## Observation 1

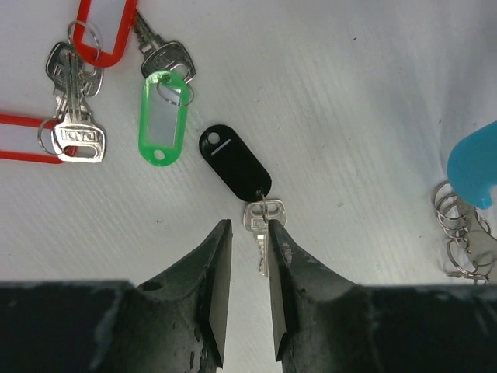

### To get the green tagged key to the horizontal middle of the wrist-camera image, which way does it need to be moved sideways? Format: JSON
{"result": "right"}

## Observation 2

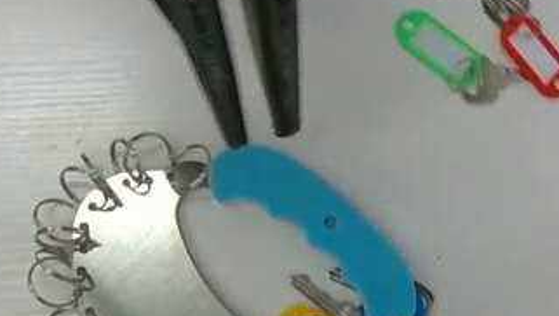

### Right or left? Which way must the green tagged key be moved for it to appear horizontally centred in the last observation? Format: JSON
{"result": "left"}

